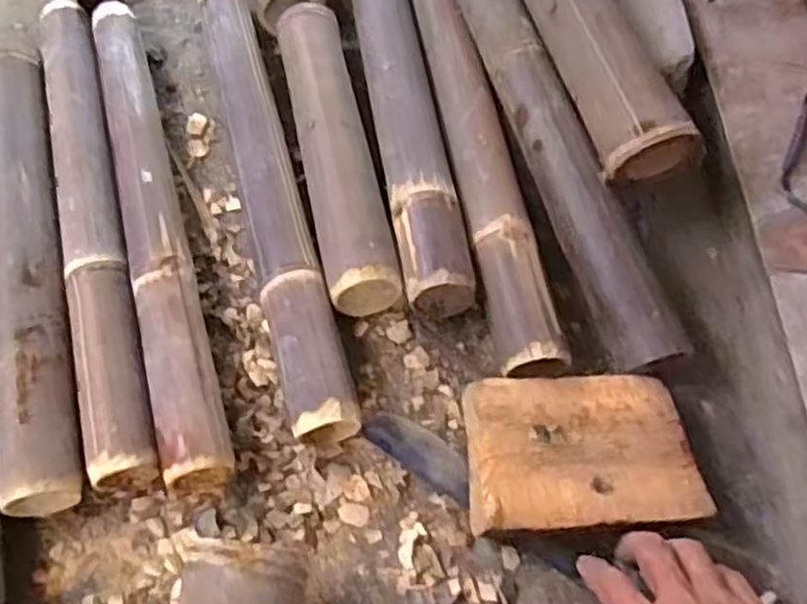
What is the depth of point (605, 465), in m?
0.556
